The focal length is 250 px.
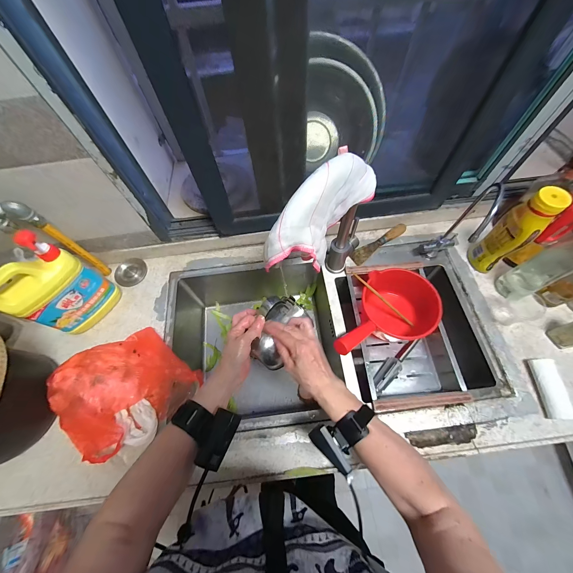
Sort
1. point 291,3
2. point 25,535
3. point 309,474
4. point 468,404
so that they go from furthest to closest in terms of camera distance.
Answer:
1. point 25,535
2. point 468,404
3. point 309,474
4. point 291,3

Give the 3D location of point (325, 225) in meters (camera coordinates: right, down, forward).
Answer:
(0.058, -0.091, 0.379)

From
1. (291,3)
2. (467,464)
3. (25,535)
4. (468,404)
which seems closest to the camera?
(291,3)

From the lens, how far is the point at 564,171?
0.541 metres

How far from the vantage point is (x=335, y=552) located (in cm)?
26.5

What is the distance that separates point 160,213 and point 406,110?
770 millimetres

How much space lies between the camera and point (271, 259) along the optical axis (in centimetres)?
35.4

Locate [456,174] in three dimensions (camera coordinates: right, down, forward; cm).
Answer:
(40.0, -26.2, 59.5)

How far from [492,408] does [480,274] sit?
0.326 metres

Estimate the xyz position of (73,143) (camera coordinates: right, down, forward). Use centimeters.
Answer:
(-35.4, -23.7, 42.1)

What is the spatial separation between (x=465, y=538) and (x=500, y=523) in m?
1.395

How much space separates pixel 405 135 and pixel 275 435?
0.919 meters

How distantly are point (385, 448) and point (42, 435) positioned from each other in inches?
26.61

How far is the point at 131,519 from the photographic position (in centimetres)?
27.6

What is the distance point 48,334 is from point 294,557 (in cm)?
73.7

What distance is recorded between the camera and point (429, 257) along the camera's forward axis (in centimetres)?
68.6

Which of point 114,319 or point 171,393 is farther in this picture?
point 114,319

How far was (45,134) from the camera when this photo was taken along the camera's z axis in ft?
1.303

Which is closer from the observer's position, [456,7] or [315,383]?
[315,383]

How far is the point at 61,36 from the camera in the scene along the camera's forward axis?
40.1 centimetres

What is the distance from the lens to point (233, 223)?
2.044 feet

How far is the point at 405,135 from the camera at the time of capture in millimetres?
799
